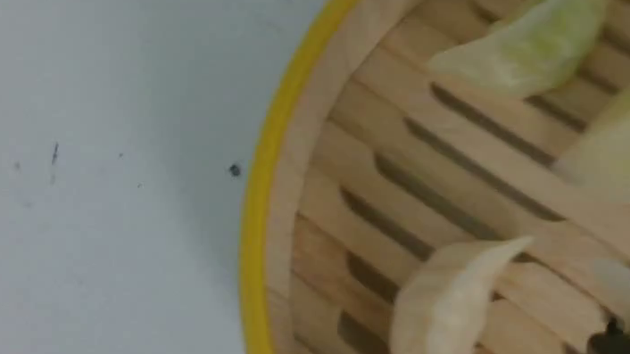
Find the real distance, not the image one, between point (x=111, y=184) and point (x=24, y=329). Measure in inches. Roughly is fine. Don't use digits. Two inches.
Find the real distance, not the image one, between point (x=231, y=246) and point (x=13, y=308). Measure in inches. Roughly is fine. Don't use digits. Three inches.
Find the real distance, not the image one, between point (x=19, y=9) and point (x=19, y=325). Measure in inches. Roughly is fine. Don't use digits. Five inches.
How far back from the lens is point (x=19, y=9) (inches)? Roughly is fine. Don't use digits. Thirteen inches.
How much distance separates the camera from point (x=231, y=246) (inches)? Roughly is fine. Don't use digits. Eleven inches.
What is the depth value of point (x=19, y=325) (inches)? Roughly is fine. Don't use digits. Eleven inches.
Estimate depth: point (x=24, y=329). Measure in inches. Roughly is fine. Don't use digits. Eleven inches.
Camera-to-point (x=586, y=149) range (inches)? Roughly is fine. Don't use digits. Nine inches.
